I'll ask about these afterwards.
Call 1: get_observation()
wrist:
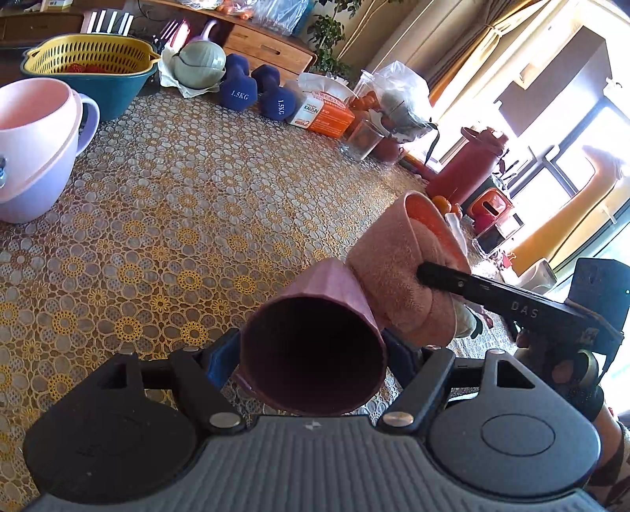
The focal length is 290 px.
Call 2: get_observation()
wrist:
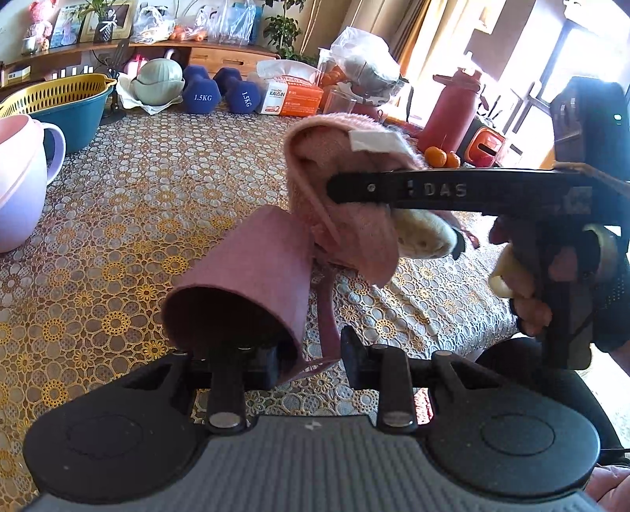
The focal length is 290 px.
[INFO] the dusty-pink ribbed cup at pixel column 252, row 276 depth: 13.2 cm
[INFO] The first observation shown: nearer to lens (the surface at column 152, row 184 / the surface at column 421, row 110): the surface at column 152, row 184
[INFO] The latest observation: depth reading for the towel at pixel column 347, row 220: 18.9 cm
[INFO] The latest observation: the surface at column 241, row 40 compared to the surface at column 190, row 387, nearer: the surface at column 190, row 387
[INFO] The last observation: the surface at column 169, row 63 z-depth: 37.9 cm
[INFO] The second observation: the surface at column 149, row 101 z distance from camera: 38.4 cm
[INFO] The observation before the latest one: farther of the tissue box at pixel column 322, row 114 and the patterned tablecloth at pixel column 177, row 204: the tissue box
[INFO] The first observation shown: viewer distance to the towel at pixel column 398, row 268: 22.8 cm
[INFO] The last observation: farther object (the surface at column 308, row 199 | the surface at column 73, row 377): the surface at column 308, row 199
